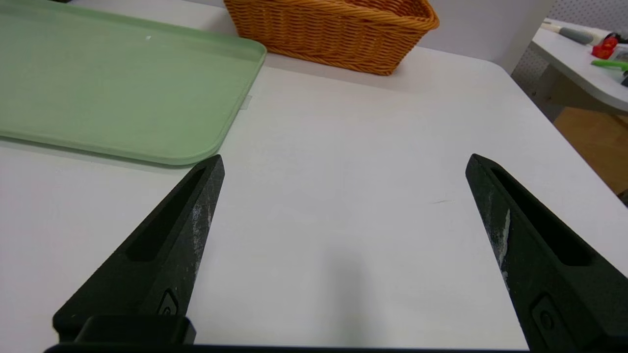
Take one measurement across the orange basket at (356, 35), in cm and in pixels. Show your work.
True span ≈ 23.6 cm
Opposite edges: (245, 37), (421, 37)
Span in the image = 421 - 245 = 176 px
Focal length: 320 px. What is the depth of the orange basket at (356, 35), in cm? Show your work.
Distance = focal length × true span / span in the image = 320 × 23.6 / 176 = 42.9 cm
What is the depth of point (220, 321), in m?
0.177
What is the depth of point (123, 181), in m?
0.239
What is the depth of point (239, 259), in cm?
20.8
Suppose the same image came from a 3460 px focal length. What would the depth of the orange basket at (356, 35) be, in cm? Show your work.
Distance = focal length × true span / span in the image = 3460 × 23.6 / 176 = 464.0 cm
